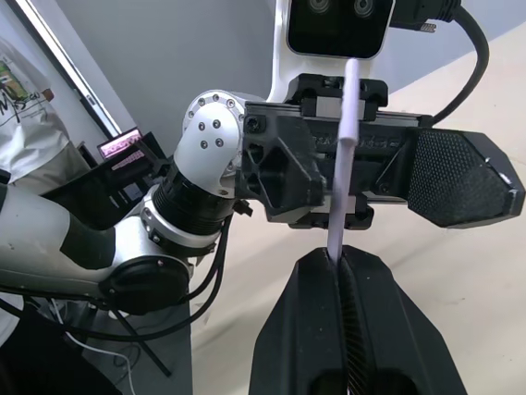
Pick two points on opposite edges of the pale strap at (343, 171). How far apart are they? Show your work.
True size ≈ 5.1 cm
Endpoints: (334, 264), (356, 59)
Size in the image = √((356 − 334)² + (264 − 59)²) = 206 px
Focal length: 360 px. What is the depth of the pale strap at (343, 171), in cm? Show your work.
Depth = focal length × true size ÷ size in the image = 360 × 5.1 ÷ 206 = 8.9 cm
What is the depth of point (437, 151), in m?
0.118
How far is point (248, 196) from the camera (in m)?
0.141
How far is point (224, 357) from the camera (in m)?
0.324
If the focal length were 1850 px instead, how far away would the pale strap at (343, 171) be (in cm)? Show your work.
Depth = focal length × true size ÷ size in the image = 1850 × 5.1 ÷ 206 = 45.8 cm
